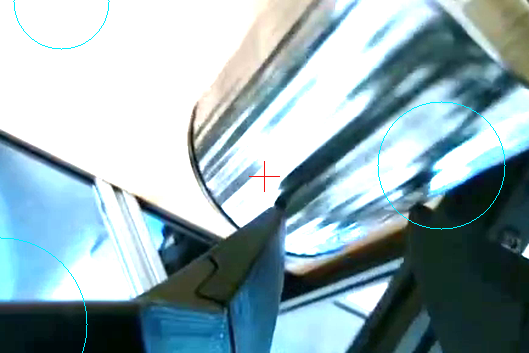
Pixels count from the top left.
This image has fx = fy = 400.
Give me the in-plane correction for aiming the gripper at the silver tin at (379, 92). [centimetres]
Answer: Right by 0.4 centimetres, up by 3.9 centimetres
